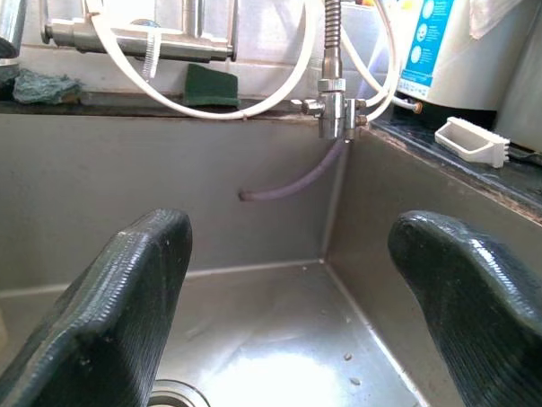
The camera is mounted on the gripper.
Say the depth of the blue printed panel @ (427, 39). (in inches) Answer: About 15.9 in from the camera.
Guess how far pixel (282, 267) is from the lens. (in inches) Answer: About 20.2 in from the camera.
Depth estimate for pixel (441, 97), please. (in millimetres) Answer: It's roughly 395 mm from the lens.
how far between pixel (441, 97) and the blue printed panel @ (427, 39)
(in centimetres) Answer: Around 7.0 cm.
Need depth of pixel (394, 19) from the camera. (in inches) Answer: About 17.4 in from the camera.
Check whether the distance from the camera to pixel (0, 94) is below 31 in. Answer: Yep.
